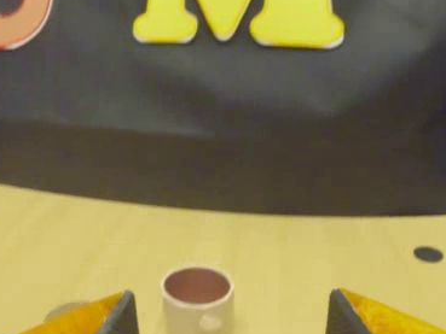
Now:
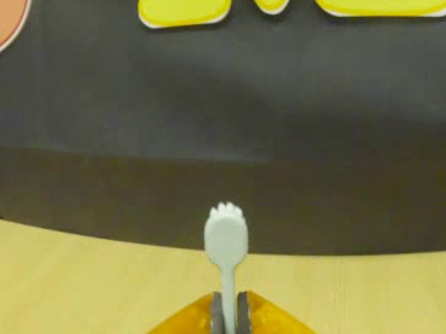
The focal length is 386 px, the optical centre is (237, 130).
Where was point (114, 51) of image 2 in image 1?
[111, 55]
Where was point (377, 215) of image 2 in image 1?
[286, 181]
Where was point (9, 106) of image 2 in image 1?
[21, 89]
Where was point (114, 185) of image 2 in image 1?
[98, 152]
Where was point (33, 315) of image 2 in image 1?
[31, 246]
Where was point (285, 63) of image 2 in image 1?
[228, 72]
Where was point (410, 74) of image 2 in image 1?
[309, 83]
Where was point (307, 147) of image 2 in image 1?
[238, 129]
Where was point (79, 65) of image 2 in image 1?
[84, 63]
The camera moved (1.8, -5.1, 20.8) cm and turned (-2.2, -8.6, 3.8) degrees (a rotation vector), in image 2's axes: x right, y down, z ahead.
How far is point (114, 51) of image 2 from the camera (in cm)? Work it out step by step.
Same point in image 1: (111, 55)
Lens distortion: too large to triangulate
Depth by eye ≈ 43.8 cm
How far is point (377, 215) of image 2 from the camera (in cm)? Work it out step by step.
Same point in image 1: (286, 181)
Lens distortion: too large to triangulate
Depth by eye ≈ 43.9 cm
